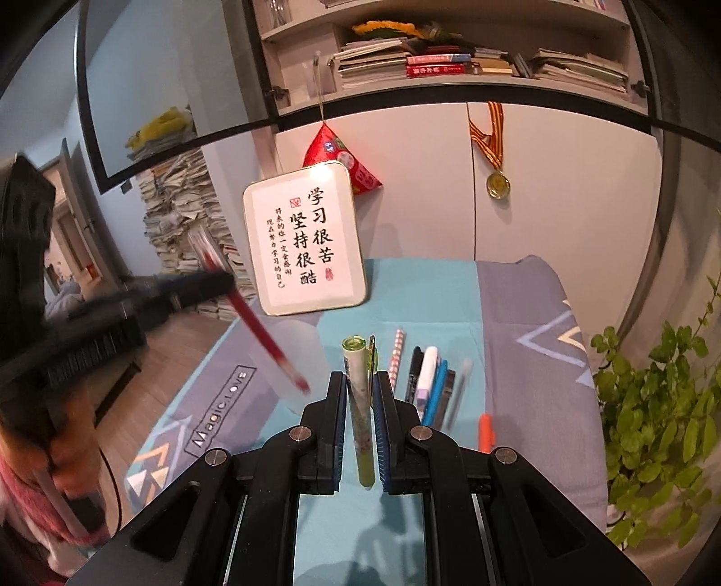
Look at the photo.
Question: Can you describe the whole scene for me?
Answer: A black two-jaw gripper holds a green-capped pen over a cloth-covered table, with more pens and markers lying behind it and another black gripper device holding a red pen on the left. A white sign with Chinese calligraphy stands at the back of the table. Beyond it are white cabinet doors with a hanging medal, shelves of books, stacks of paper and a leafy green plant.

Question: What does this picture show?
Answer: It shows grippers handling pens above a cloth-covered table in a room with cabinets, books and a plant.

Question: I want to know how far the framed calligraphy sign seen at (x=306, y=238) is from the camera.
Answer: 445 mm

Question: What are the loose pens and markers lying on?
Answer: They are lying on a table covered with a blue and grey-purple cloth.

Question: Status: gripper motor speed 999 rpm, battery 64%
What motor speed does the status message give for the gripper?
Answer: The gripper motor speed is given as 999 rpm.

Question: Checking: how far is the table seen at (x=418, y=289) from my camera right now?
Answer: 470 mm

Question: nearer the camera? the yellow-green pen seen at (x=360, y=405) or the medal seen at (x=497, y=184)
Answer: the yellow-green pen

